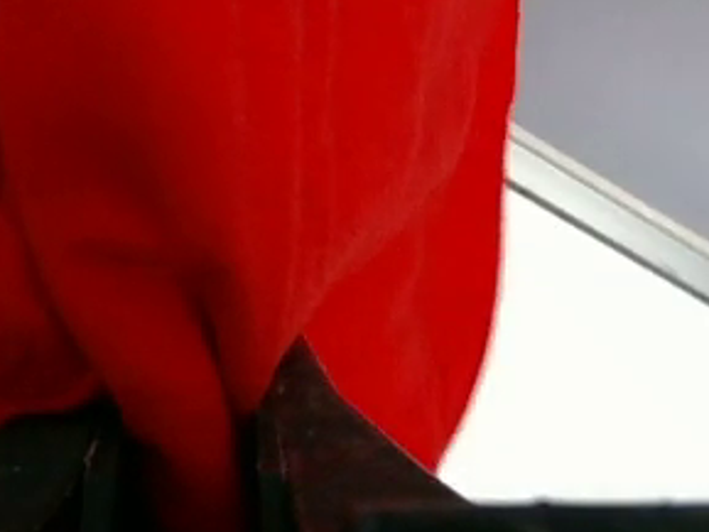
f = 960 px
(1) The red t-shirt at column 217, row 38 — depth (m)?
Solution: 0.098 meters
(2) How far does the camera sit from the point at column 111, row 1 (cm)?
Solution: 9.2 centimeters
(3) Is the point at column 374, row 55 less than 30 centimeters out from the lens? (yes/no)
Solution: Yes
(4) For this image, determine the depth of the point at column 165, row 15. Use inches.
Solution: 3.7 inches
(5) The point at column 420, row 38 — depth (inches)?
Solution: 6.1 inches
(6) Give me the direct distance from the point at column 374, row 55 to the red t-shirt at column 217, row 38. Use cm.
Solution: 5.0 centimeters
